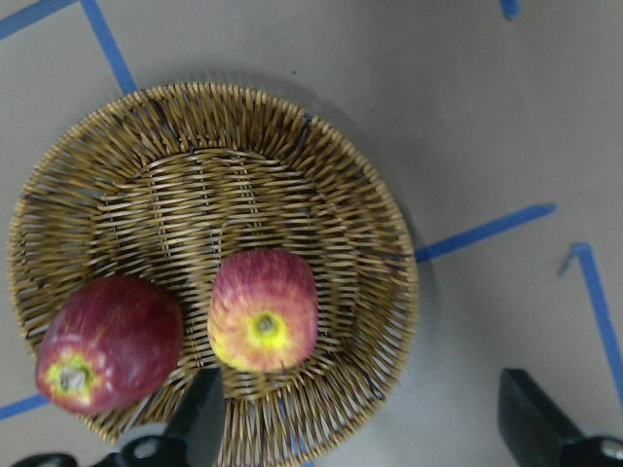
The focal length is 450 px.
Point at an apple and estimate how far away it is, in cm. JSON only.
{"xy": [263, 316], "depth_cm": 24.2}
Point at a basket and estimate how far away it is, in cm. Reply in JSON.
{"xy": [182, 175], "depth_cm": 28.9}
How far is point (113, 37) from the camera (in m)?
0.28
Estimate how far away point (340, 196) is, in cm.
28.3
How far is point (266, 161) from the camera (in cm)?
28.5
